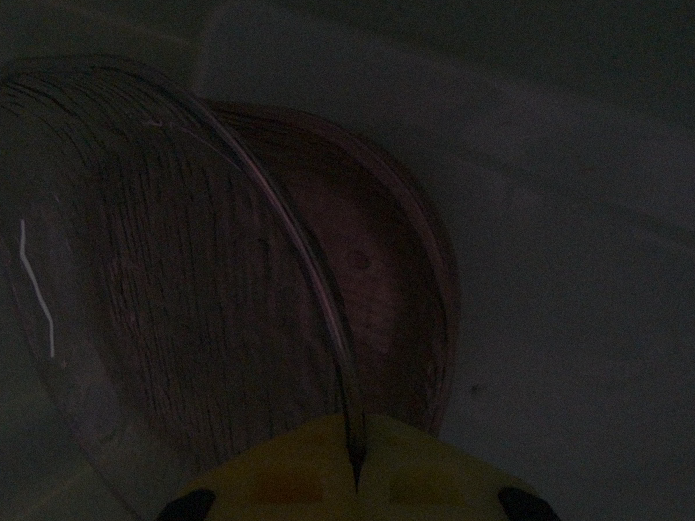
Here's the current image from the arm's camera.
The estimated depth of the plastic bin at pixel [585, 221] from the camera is 0.14 m.
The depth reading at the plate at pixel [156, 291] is 0.16 m.
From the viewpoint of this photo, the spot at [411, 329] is 0.15 m away.
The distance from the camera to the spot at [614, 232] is 0.13 m.
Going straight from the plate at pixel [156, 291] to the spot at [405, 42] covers 0.12 m.
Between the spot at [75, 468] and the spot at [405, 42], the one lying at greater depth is the spot at [75, 468].
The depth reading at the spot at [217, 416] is 0.16 m.
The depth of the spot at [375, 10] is 0.15 m.
